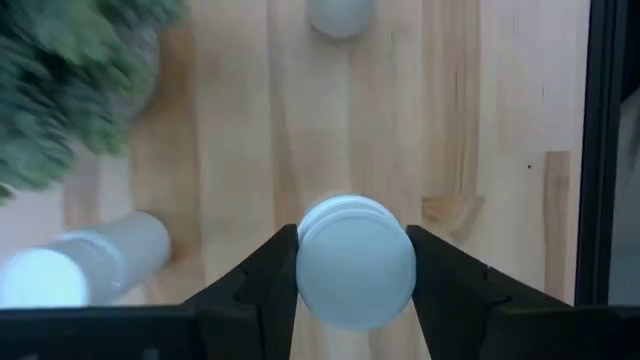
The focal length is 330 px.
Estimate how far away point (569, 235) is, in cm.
21.5
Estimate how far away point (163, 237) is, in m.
0.201
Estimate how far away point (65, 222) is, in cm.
20.7
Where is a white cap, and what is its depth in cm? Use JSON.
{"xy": [356, 254], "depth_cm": 10.0}
